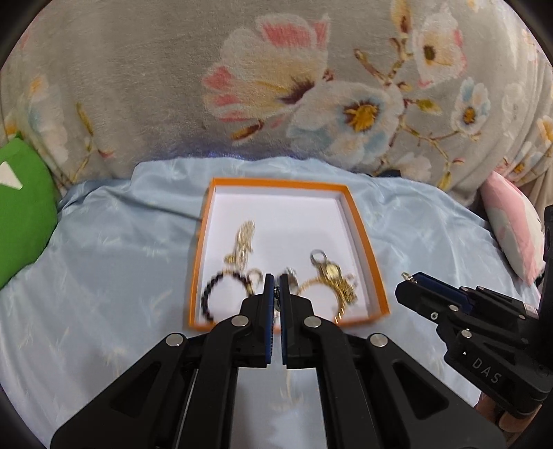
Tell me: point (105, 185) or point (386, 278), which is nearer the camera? point (386, 278)
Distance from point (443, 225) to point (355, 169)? 22.5 centimeters
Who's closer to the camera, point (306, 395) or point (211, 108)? point (306, 395)
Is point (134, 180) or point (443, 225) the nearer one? point (134, 180)
